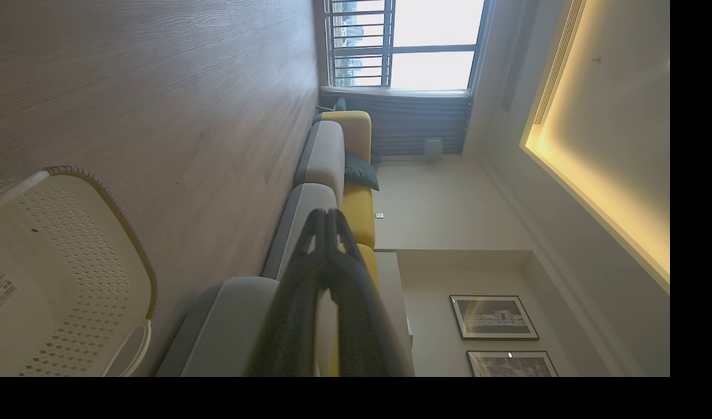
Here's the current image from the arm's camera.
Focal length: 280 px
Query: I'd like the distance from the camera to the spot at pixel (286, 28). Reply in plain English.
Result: 2.00 metres or so.
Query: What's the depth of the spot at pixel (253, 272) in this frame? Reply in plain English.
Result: I'd estimate 1.34 metres.
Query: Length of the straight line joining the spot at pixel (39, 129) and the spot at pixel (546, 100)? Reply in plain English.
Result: They're about 4.15 metres apart.
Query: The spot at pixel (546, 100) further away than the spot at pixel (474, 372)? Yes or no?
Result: Yes.
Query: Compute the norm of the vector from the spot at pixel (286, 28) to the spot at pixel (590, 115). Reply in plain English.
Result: I'd say 3.07 metres.
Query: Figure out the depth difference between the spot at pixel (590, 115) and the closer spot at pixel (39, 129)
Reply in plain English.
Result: Close to 2.32 metres.
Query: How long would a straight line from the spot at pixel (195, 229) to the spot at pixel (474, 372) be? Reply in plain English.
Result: That's roughly 2.52 metres.
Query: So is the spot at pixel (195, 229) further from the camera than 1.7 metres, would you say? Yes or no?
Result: No.
